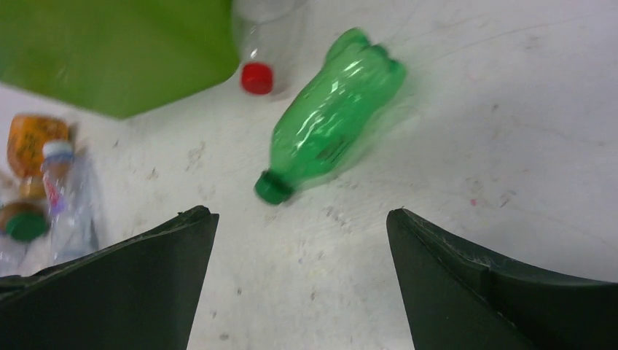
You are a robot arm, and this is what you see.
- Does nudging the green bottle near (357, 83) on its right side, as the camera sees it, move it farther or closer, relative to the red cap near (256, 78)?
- Closer.
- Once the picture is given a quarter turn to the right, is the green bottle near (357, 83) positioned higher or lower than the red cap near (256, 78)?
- Lower.
